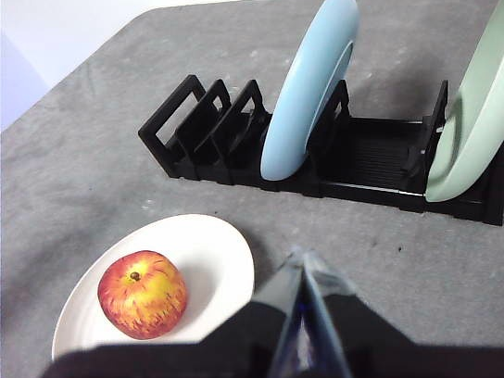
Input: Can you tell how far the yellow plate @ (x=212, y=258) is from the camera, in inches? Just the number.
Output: 16.8
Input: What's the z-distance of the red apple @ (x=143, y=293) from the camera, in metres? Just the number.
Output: 0.346
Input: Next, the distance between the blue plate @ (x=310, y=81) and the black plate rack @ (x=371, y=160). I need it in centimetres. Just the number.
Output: 16.2
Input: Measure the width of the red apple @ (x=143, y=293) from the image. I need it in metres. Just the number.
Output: 0.079
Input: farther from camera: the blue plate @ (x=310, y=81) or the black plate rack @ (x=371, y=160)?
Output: black plate rack
